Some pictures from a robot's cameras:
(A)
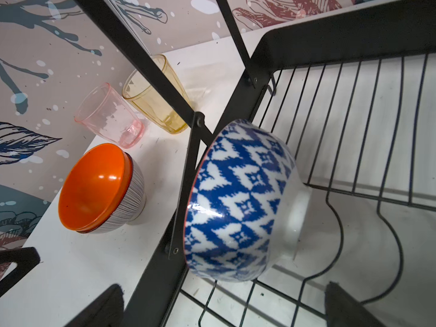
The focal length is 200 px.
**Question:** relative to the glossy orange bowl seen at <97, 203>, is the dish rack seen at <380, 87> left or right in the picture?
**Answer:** right

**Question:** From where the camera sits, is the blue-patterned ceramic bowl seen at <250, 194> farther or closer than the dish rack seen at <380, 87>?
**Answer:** closer

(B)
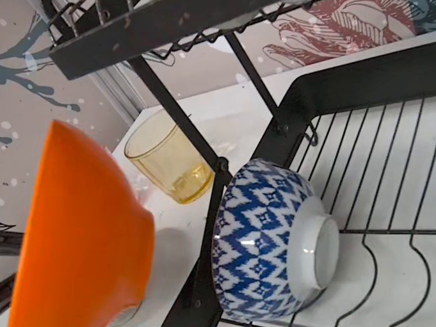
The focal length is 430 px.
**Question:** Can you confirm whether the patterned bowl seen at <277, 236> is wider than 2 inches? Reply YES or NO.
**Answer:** YES

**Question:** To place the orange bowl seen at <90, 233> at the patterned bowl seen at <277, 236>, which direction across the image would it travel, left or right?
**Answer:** right

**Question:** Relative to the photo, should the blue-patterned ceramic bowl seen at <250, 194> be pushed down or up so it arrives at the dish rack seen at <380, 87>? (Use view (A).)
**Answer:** up

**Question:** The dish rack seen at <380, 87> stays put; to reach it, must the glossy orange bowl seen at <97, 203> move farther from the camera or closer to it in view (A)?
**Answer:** closer

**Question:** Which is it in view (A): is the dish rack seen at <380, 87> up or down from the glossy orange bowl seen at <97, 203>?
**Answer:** up

